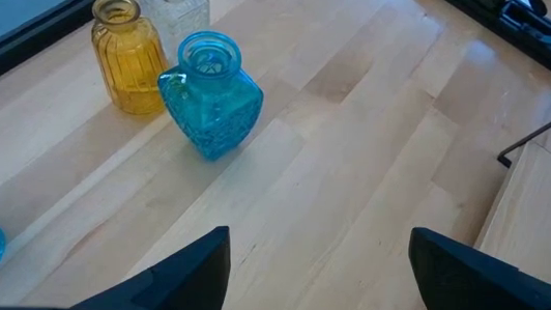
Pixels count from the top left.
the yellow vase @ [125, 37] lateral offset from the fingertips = Left by 148 mm.
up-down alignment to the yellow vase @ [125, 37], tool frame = Up by 74 mm.
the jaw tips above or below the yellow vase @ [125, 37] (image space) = Below.
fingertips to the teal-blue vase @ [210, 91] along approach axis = 176 mm.
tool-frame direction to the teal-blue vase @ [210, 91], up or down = Up.
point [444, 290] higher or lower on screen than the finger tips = Lower.
